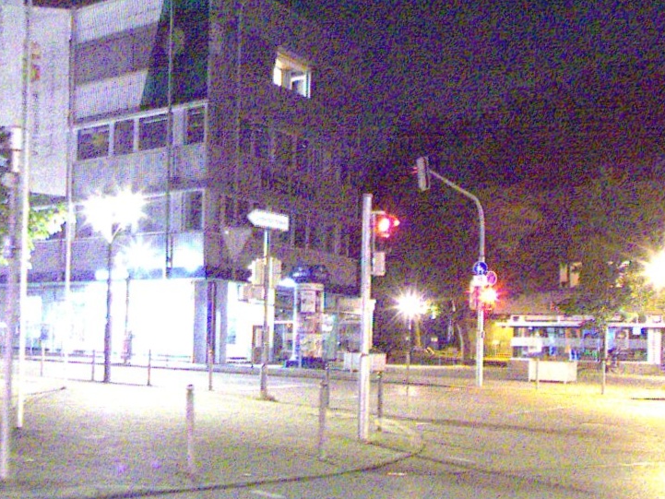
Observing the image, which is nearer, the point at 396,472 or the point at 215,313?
the point at 396,472

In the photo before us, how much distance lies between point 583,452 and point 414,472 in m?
3.58

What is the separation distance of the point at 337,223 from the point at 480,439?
117 feet

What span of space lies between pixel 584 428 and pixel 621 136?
57973 millimetres

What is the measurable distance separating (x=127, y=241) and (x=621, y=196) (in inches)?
949

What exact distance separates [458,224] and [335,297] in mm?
7398

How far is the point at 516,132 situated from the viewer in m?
77.7

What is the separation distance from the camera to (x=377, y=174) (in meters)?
76.1

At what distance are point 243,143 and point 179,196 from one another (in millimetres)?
5193

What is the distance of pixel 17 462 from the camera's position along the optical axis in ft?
27.7

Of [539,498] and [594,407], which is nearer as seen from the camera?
[539,498]

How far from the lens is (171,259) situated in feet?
125

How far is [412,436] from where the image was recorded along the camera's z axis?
13.4m

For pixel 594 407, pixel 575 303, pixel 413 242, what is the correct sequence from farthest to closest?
pixel 413 242 > pixel 575 303 > pixel 594 407

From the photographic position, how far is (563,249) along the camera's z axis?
51.8 metres

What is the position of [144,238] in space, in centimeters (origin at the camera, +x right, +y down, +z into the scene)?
(-814, -52, 3909)

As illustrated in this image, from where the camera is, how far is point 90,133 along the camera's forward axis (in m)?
42.3

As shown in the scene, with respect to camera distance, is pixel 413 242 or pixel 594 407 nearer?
pixel 594 407

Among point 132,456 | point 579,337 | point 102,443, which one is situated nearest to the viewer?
point 132,456

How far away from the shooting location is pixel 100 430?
11493 millimetres

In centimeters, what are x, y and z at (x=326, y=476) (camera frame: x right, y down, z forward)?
(-7, 222, 938)

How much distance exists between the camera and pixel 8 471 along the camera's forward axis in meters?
7.72

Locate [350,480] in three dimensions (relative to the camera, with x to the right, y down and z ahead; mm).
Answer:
(159, 2214, 9240)
